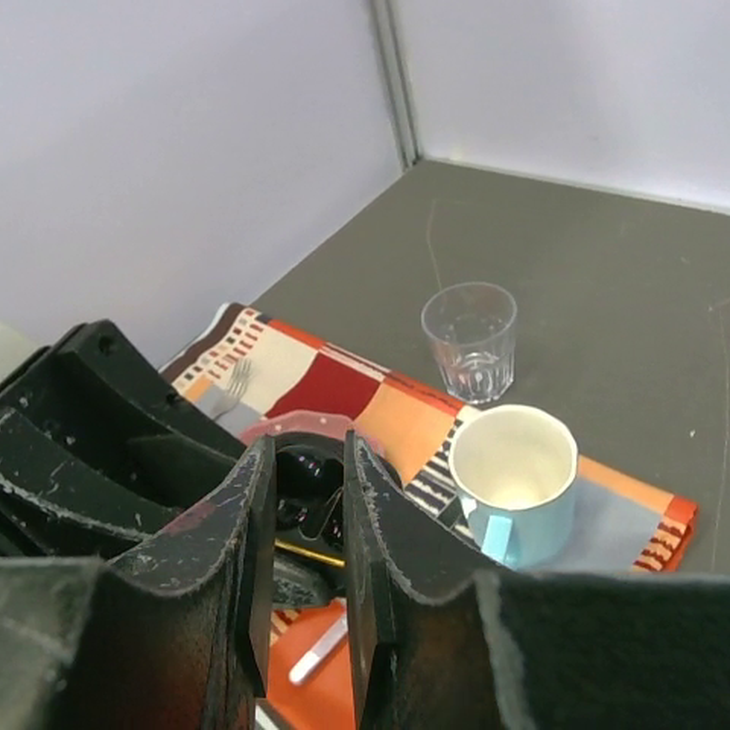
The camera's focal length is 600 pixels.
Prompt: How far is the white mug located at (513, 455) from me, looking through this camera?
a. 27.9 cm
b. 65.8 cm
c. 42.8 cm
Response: c

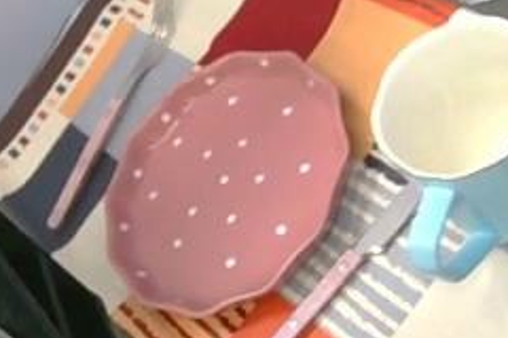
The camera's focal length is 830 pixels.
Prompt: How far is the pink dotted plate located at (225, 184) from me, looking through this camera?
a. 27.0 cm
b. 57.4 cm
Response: b

